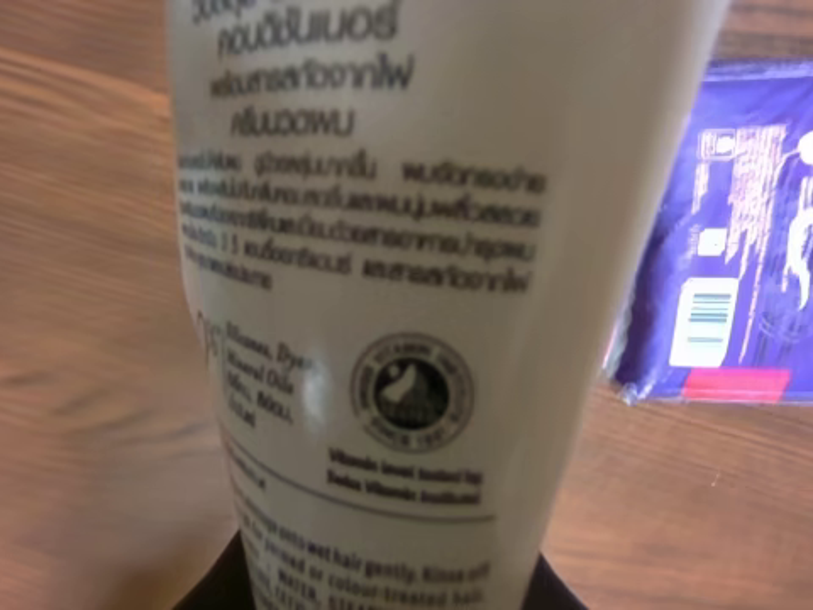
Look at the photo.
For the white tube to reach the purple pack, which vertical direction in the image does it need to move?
Down
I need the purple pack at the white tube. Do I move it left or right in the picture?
Left
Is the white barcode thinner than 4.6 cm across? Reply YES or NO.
YES
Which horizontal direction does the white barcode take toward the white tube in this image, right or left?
Left
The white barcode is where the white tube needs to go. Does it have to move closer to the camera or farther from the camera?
Farther
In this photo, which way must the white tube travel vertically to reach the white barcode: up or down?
Down
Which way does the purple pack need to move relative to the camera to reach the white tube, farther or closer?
Closer
